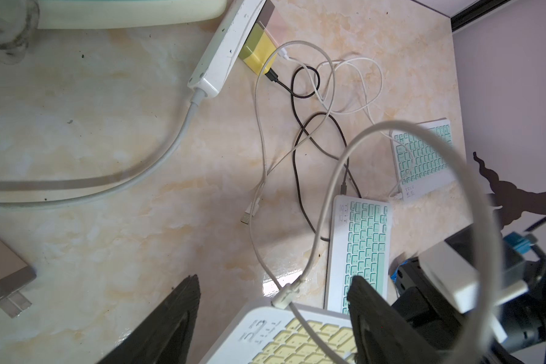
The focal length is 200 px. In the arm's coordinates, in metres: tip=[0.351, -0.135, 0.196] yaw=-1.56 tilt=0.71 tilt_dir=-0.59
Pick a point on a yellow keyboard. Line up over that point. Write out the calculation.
Yellow keyboard: pixel (292, 348)
Where the gripper would land: (209, 230)
Gap right in the image ≈ 0.043 m
Gap up in the image ≈ -0.068 m
Image right, in the arm's axes = (cos(yaw), sin(yaw)) = (cos(-1.56), sin(-1.56)) = (0.011, -1.000)
Image up, in the arm's axes = (-sin(yaw), cos(yaw)) = (1.000, 0.011)
Move = gap right × image right + gap up × image up = 0.043 × (0.011, -1.000) + (-0.068) × (1.000, 0.011) = (-0.068, -0.044) m
New position = tip + move = (0.351, -0.135) + (-0.068, -0.044) = (0.283, -0.179) m
Length of the move = √((-0.068)² + (-0.044)²) = 0.081 m
Lined up before the move (within 0.02 m)? 0.081 ≥ 0.02, so no
